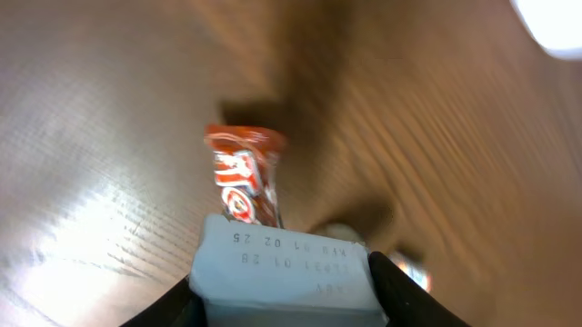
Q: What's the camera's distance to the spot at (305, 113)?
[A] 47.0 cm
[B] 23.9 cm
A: [B] 23.9 cm
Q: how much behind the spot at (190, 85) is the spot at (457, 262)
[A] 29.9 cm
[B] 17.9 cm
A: [B] 17.9 cm
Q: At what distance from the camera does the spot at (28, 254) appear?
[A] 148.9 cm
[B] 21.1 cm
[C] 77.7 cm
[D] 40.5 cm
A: [B] 21.1 cm
